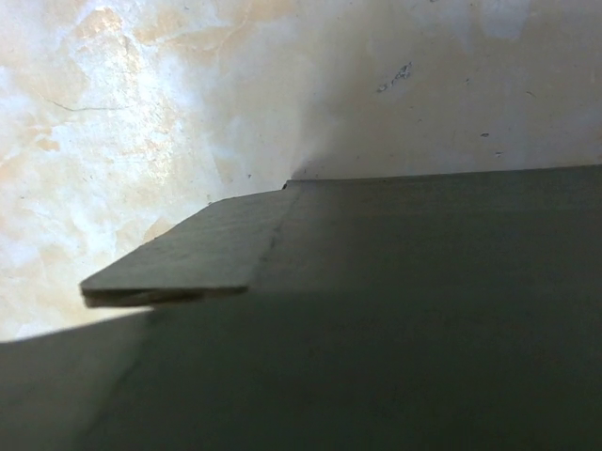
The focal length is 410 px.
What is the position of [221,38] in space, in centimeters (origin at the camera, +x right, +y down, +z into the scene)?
(-2.3, -5.3, 11.5)

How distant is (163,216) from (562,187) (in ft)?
0.414

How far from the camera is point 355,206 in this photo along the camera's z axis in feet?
0.334

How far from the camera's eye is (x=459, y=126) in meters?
0.125

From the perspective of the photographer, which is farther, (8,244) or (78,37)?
(8,244)

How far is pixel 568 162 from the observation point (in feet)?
0.424

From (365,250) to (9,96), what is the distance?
0.413ft

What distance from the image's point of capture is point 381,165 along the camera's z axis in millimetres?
134

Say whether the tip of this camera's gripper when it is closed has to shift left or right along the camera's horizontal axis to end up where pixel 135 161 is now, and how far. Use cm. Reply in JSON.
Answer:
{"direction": "left", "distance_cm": 5.8}

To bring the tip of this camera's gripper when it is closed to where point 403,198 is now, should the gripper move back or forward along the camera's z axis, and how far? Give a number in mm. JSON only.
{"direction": "back", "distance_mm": 44}

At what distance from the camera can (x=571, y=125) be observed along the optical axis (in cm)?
12.3

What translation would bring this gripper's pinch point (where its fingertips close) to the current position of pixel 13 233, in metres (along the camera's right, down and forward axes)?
(-0.113, -0.016, 0.007)

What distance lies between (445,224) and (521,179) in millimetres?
53

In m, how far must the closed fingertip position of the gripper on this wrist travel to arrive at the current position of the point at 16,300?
0.129

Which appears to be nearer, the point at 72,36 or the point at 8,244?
the point at 72,36

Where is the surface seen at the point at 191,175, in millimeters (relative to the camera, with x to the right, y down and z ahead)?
(-37, -17, 139)

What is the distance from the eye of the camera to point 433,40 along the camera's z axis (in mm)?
112

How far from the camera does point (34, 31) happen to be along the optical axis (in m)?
0.117

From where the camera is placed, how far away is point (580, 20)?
10.7 cm

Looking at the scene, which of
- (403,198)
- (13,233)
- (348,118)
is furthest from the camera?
(13,233)

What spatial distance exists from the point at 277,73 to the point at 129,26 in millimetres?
44

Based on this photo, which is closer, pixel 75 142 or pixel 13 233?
pixel 75 142

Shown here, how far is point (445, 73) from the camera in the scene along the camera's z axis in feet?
0.384

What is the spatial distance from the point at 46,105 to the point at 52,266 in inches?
2.69

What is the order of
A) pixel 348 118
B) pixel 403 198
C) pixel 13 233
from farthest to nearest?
pixel 13 233
pixel 348 118
pixel 403 198

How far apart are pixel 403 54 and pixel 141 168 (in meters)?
0.092

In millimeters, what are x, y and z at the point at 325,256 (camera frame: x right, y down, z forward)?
(4, 5, 68)
